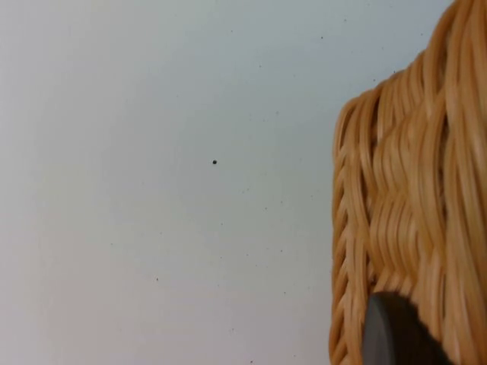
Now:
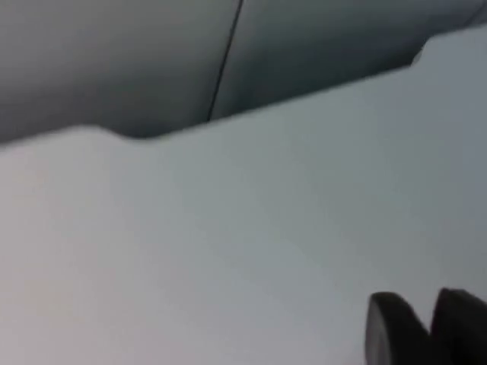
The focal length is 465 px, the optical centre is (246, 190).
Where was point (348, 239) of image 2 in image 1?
[405, 17]
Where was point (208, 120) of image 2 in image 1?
out of view
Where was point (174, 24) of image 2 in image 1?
out of view
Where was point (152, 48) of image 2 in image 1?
out of view
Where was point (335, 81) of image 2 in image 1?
out of view
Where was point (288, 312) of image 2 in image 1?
[311, 78]
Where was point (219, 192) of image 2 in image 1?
out of view
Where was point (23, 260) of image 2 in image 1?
out of view
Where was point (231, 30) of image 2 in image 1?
out of view
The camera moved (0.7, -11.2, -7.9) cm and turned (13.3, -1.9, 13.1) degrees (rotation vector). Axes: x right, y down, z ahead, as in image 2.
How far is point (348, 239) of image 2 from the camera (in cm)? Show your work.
Match in image 1: (405, 17)
Lens distortion: small
Corrected for the turn = (405, 17) rotated by (-13.3, 1.9, -13.1) degrees = (382, 99)
Disparity in y = 99 - 239 = -140 px
Pixels from centre = 99 - 190 = -91 px
Depth = (focal length · move down - pixels from centre · move ahead) / disparity = (465 · (-11.2) - (-91) · (-7.9)) / (-140) = (-5208 - 718.9) / (-140) = -5926.9 / (-140) = 42.3 cm
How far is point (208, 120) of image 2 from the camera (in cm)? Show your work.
Match in image 1: out of view, so can't triangulate
Estimated depth ≈ 57.4 cm
